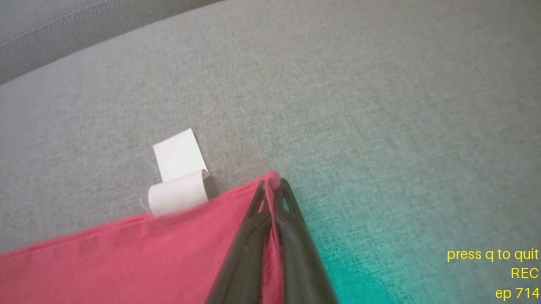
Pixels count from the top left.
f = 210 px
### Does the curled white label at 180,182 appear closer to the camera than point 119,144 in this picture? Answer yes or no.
yes

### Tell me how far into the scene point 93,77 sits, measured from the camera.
6 in

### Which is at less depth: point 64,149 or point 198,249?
point 198,249

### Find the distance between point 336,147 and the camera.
5 in

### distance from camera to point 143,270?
4 in

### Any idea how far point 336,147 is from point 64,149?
7 in

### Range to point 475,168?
4 in

